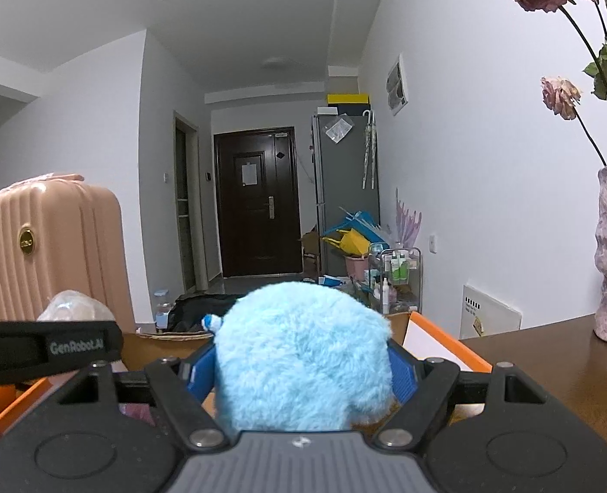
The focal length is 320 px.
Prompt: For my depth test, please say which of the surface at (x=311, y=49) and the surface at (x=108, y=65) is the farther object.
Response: surface at (x=311, y=49)

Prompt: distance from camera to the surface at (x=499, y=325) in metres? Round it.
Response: 0.9

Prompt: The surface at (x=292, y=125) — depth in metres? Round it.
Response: 4.3

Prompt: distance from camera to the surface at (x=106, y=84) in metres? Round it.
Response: 2.2

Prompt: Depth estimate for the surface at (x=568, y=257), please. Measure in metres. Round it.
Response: 0.6

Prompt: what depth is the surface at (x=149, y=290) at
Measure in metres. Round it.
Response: 2.4

